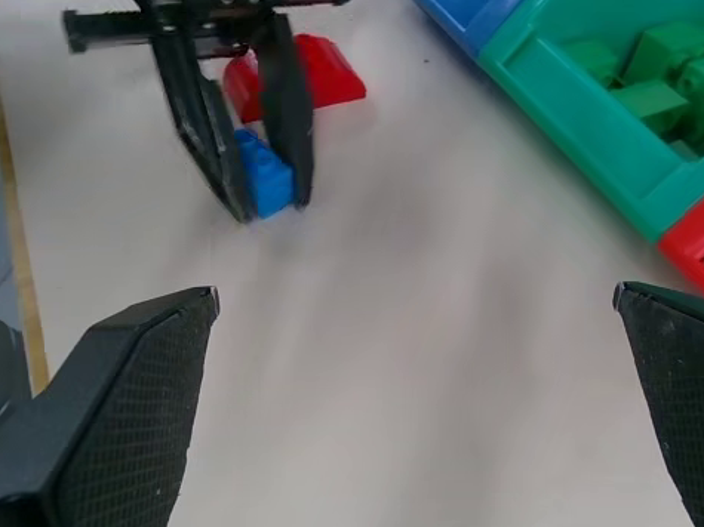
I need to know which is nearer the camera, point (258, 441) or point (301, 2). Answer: That's point (258, 441).
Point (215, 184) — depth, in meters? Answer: It's about 0.218 m away.
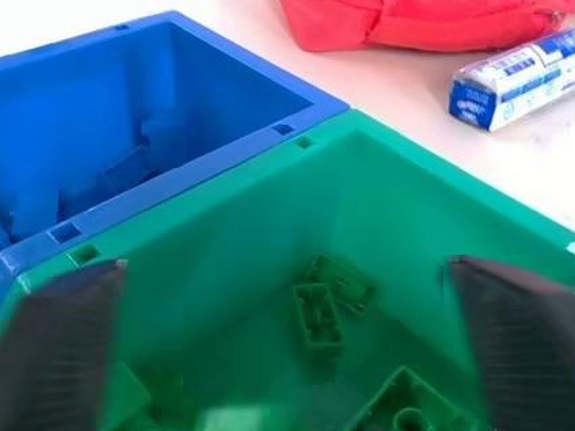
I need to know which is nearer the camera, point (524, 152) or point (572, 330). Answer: That's point (572, 330).
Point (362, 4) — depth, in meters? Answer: It's about 0.390 m away.
